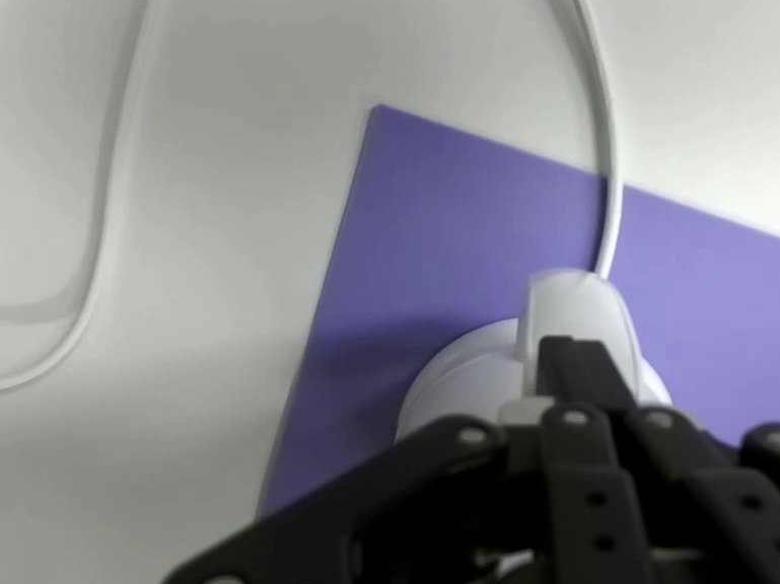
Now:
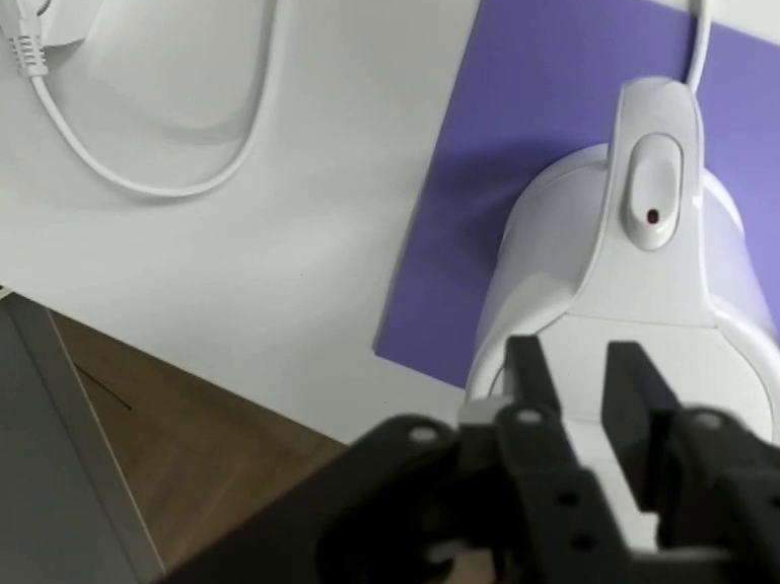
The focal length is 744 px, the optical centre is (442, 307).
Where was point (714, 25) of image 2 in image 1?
[628, 191]
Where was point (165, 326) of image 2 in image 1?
out of view
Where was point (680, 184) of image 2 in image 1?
hidden
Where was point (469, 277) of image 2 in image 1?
hidden
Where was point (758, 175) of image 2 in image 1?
[688, 353]
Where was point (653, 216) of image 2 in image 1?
hidden
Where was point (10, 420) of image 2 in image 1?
out of view
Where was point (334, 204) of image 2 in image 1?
[191, 391]
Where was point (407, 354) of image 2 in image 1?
hidden
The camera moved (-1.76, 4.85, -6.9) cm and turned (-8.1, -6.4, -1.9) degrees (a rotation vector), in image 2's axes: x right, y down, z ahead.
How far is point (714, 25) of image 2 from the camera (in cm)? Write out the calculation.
Match in image 1: (628, 191)
Lens distortion: small
Corrected for the turn = (628, 191) rotated by (8.1, 6.4, 1.9) degrees = (733, 82)
Parallax in y = 82 - 25 = 57 px
Pixels from centre = 82 - 307 = -225 px
Depth = (focal length · move down - pixels from centre · move ahead) / parallax = (744 · 4.85 - (-225) · (-6.9)) / 57 = (3608.4 - 1552.5) / 57 = 2055.9 / 57 = 36.1 cm
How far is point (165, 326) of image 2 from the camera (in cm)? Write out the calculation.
Match in image 1: out of view, so can't triangulate
Estimated depth ≈ 52.4 cm
